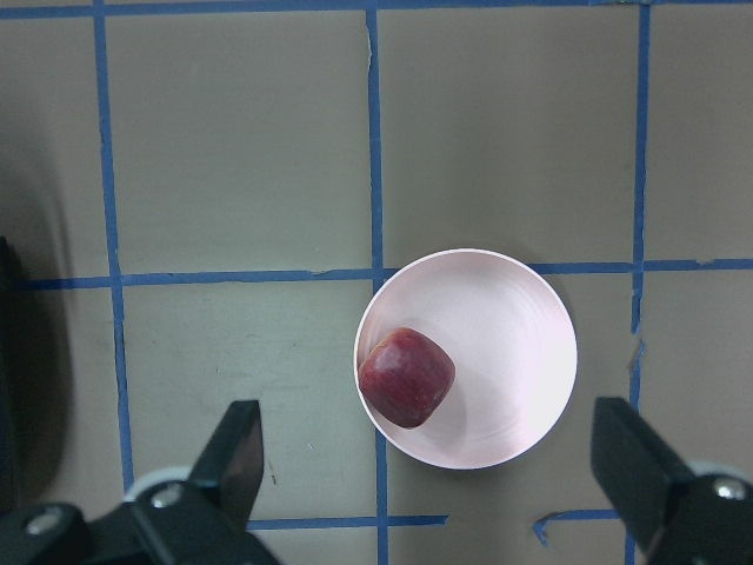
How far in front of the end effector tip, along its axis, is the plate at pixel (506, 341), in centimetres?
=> 33.8 cm or so.
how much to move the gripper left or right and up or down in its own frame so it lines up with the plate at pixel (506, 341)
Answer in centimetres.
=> It's 9.1 cm right and 8.9 cm down in the gripper's frame.
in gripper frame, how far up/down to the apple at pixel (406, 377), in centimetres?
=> Go 9.3 cm down.
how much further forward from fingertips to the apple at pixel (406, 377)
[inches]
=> I'd say 10.2 in.
